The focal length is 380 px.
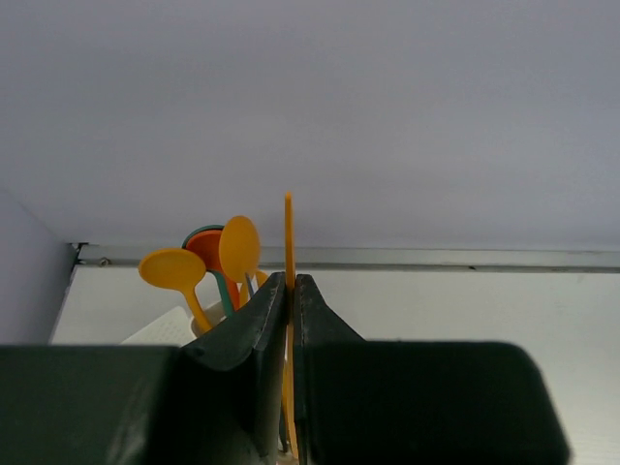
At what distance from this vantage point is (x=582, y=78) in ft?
0.819

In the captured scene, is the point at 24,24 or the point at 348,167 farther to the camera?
the point at 348,167

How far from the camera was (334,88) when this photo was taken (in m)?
0.263

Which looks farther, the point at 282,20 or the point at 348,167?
the point at 348,167

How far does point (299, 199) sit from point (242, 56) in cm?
16.0

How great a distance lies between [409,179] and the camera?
34.7cm

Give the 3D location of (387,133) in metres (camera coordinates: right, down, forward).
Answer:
(0.064, -0.083, 0.298)

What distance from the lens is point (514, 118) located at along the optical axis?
0.921 feet

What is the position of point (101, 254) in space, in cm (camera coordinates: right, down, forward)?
(-26.0, 2.0, 47.6)

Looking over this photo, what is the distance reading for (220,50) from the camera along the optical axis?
9.44 inches

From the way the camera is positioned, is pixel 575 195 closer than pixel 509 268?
Yes

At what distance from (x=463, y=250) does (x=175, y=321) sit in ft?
1.095

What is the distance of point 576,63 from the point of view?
0.789ft

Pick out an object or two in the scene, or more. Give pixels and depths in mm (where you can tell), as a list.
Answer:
- thin orange utensil [288,228]
- bin [163,330]: 329 mm

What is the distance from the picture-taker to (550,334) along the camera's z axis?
0.405 meters

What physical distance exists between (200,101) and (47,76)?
10.4 centimetres

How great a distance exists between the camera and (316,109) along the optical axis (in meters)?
0.280

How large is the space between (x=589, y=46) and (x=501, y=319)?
28.1cm
